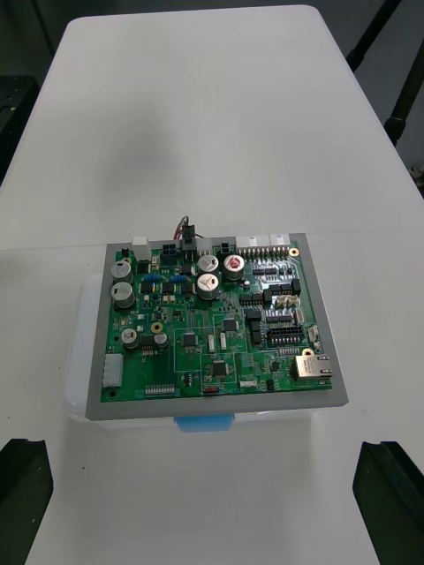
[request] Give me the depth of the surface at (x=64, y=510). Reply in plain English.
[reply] In camera coordinates, the surface at (x=64, y=510) has a depth of 340 mm.
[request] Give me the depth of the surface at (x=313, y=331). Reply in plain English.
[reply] In camera coordinates, the surface at (x=313, y=331) has a depth of 278 mm.
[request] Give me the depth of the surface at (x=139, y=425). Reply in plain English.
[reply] In camera coordinates, the surface at (x=139, y=425) has a depth of 378 mm.
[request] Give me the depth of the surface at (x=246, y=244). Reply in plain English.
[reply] In camera coordinates, the surface at (x=246, y=244) has a depth of 318 mm.
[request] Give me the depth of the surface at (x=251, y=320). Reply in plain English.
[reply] In camera coordinates, the surface at (x=251, y=320) has a depth of 284 mm.
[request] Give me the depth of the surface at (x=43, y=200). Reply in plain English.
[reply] In camera coordinates, the surface at (x=43, y=200) has a depth of 577 mm.
